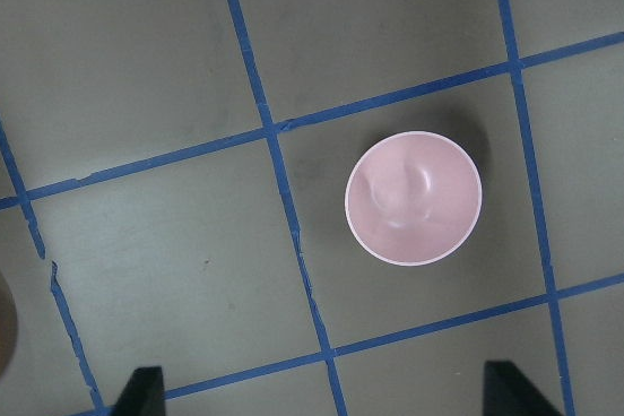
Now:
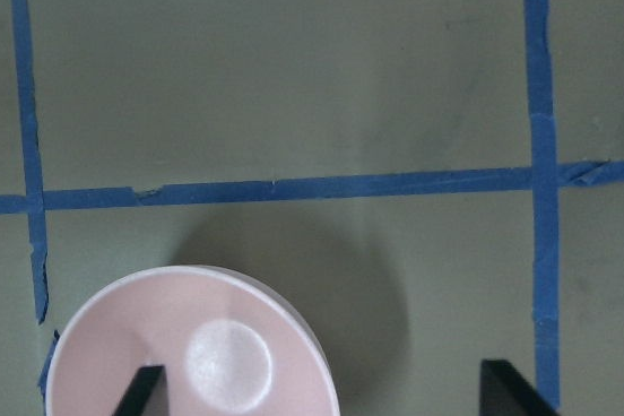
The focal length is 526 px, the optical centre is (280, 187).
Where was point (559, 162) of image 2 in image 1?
[274, 122]
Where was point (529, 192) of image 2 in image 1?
[264, 139]
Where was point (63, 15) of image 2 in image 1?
[13, 96]
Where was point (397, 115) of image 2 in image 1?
[198, 116]
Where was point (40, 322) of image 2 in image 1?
[42, 259]
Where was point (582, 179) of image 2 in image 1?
[285, 128]
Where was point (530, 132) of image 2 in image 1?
[259, 112]
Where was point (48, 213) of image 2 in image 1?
[32, 202]
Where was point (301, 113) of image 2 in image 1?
[153, 123]
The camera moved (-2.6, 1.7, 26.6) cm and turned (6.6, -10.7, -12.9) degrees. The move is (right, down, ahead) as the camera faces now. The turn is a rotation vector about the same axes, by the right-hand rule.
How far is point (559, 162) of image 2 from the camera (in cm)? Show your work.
Match in image 1: (274, 122)
Lens distortion: small
Without the rotation = (274, 122) rotated by (-6.6, 10.7, 12.9) degrees = (380, 193)
Parallax in x = 380 - 559 = -179 px
Pixels from centre = 380 - 280 = 100 px
Depth = (focal length · move right - pixels from centre · move ahead) / parallax = (526 · (-2.6) - 100 · 26.6) / (-179) = (-1367.6 - 2660) / (-179) = -4027.6 / (-179) = 22.5 cm
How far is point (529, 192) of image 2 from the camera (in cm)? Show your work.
Match in image 1: (264, 139)
Lens distortion: small
Without the rotation = (264, 139) rotated by (-6.6, 10.7, 12.9) degrees = (366, 208)
Parallax in x = 366 - 529 = -163 px
Pixels from centre = 366 - 280 = 86 px
Depth = (focal length · move right - pixels from centre · move ahead) / parallax = (526 · (-2.6) - 86 · 26.6) / (-163) = (-1367.6 - 2287.6) / (-163) = -3655.2 / (-163) = 22.4 cm
